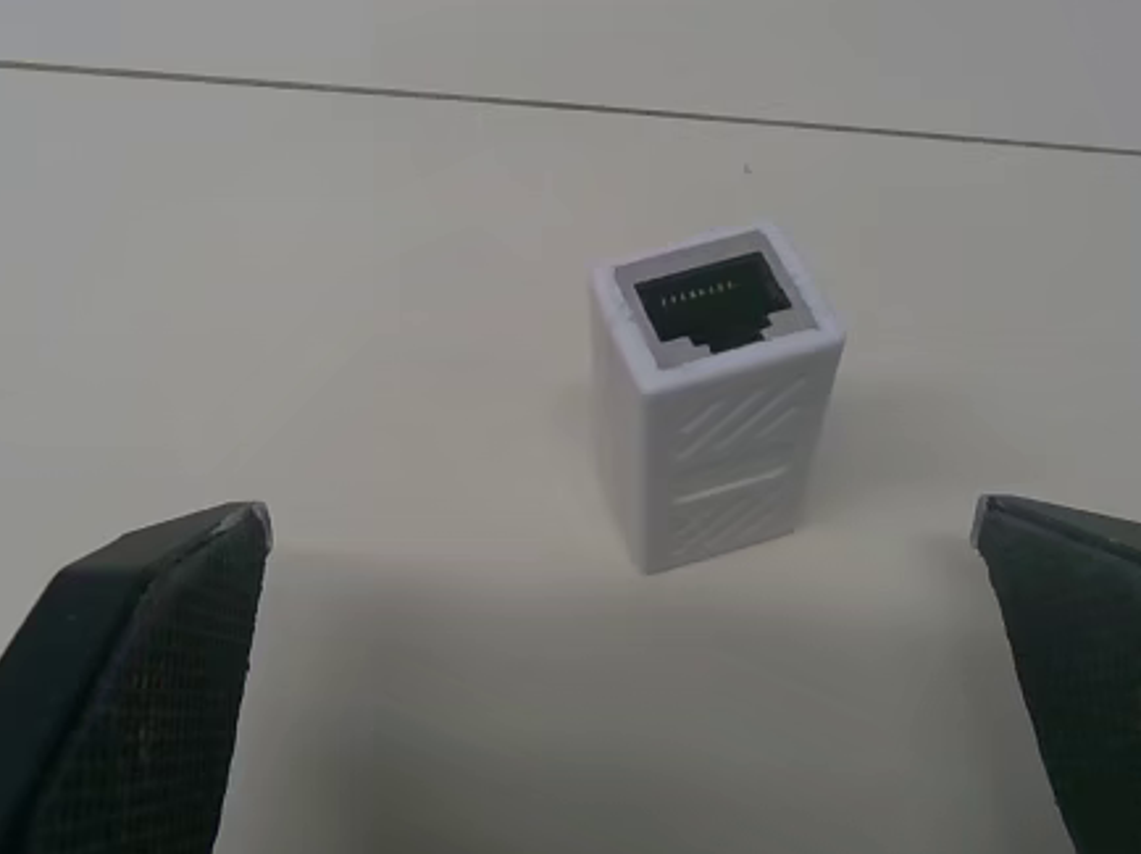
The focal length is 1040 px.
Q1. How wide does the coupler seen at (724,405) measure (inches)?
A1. 1 in.

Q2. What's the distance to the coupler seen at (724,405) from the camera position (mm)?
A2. 92 mm.

